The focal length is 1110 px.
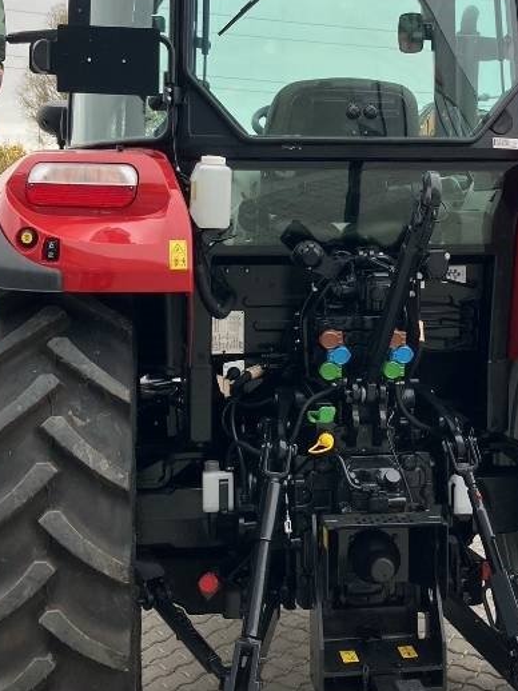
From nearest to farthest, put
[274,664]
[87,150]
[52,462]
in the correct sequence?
[52,462] < [87,150] < [274,664]

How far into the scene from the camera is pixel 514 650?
115 inches

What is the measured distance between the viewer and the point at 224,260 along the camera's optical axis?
3.23 metres

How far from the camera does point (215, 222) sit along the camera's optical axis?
2778 mm

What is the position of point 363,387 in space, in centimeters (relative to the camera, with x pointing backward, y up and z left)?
(-315, -12, -30)

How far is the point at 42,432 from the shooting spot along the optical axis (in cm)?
267

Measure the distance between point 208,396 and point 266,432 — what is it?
0.63ft

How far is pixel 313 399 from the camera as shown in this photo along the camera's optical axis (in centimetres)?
312

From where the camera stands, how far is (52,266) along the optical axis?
2687 millimetres

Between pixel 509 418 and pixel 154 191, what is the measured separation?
4.68 ft

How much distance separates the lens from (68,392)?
2.73m

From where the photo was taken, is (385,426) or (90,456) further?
(385,426)

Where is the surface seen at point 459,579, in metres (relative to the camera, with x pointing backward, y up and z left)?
(-3.19, -0.66, -0.57)

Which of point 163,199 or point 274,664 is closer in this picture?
point 163,199

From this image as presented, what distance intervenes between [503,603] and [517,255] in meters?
1.02

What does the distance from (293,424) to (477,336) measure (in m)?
0.72

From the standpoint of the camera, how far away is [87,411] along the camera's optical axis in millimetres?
2732

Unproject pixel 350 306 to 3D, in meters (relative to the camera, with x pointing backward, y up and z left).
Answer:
(-3.20, 0.11, -0.26)

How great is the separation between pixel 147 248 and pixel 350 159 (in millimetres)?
728

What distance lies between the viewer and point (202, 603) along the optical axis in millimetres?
3276

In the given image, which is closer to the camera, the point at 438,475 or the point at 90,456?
the point at 90,456

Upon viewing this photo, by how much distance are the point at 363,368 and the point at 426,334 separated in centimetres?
40

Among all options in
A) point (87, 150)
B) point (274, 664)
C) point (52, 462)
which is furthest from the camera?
point (274, 664)
